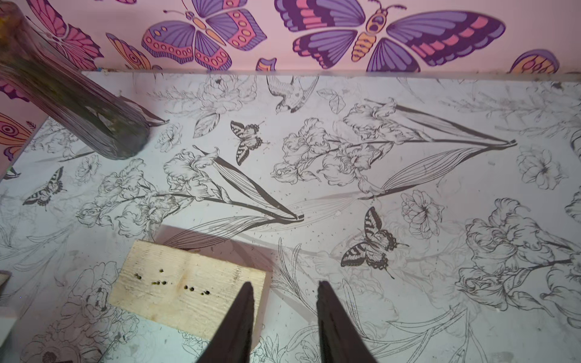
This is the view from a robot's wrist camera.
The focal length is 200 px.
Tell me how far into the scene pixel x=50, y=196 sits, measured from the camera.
39.8 centimeters

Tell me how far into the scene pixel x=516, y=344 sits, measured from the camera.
22.3 centimeters

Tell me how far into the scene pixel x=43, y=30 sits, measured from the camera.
50.0 centimeters

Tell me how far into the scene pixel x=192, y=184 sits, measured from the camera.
36.2 centimeters

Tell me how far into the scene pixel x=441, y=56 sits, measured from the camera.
37.8 centimeters

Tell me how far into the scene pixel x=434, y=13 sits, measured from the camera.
32.6 centimeters

